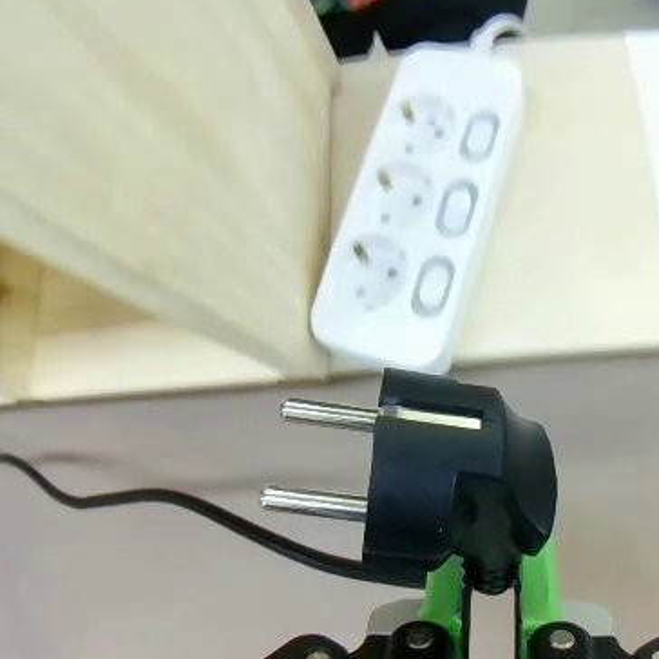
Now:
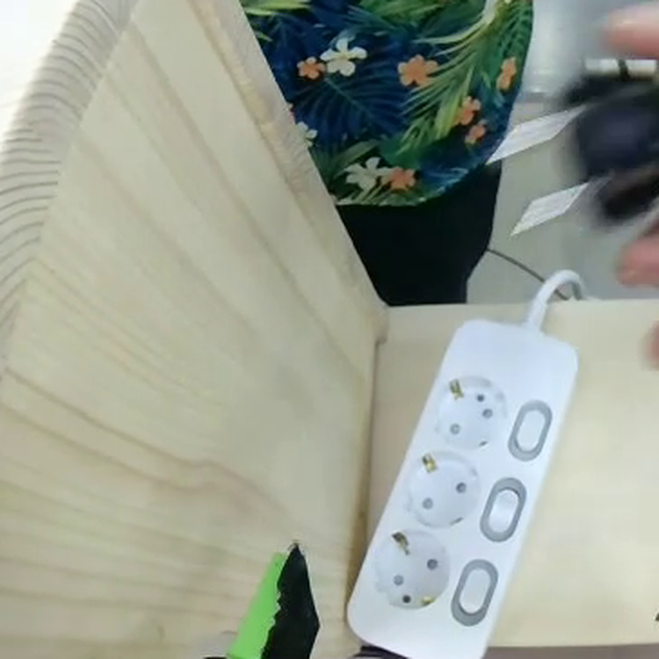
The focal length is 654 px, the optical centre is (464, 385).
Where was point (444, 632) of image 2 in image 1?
[405, 327]
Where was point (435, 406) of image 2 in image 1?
[388, 127]
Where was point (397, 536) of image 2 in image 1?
[357, 249]
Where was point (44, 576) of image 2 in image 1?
[4, 82]
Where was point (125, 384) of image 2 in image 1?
out of view
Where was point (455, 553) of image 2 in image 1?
[412, 254]
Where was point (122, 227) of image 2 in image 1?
out of view
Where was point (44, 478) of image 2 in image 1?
[18, 10]
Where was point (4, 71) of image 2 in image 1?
out of view
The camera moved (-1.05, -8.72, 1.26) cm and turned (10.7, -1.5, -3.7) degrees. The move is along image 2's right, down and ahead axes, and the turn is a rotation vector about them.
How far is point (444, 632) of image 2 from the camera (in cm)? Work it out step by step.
Same point in image 1: (405, 327)
Lens distortion: too large to triangulate
Depth ≈ 28.9 cm
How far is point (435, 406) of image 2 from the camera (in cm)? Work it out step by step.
Same point in image 1: (388, 127)
Lens distortion: too large to triangulate
Depth ≈ 33.8 cm
